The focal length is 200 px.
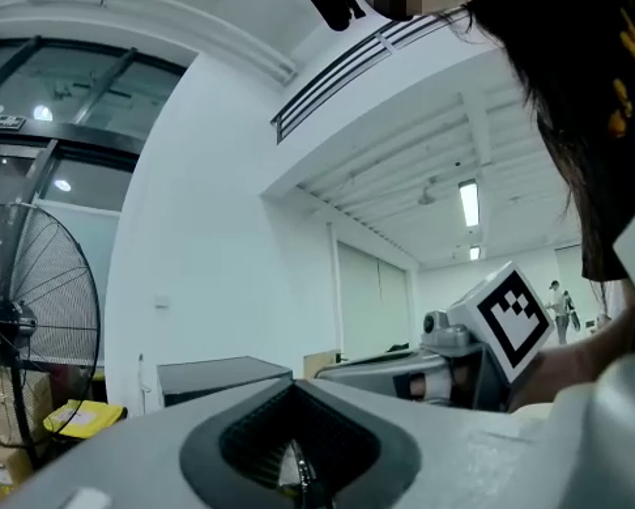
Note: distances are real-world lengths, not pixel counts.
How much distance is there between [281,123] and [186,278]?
86.32 inches

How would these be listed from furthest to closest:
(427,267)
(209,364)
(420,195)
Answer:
(427,267), (420,195), (209,364)

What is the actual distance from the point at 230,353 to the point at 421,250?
181.35 inches

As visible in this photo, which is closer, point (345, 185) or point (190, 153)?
point (190, 153)

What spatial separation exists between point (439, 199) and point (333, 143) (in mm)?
1918

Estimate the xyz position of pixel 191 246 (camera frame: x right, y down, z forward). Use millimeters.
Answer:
(-939, -81, 1305)

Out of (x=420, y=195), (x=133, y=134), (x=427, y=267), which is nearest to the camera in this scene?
(x=133, y=134)

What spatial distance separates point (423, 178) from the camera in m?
2.181

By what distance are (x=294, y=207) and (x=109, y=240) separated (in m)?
1.865

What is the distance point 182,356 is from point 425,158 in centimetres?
276.1

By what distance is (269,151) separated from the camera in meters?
2.257

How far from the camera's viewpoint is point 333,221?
2777mm

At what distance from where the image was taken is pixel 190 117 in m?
1.542

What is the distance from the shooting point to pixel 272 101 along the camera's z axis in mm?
2620

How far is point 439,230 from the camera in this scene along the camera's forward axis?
3535 millimetres

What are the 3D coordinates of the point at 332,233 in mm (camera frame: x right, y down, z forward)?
(207, -287, 2718)

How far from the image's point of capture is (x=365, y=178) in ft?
7.252

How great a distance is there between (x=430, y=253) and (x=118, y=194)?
18.934 ft

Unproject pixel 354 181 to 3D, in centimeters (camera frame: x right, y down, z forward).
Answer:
(43.4, -84.2, 224.7)

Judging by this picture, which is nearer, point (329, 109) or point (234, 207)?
point (329, 109)

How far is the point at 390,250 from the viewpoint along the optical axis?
4150 mm

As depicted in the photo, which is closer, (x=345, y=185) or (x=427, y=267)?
(x=345, y=185)

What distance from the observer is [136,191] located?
42.23 inches
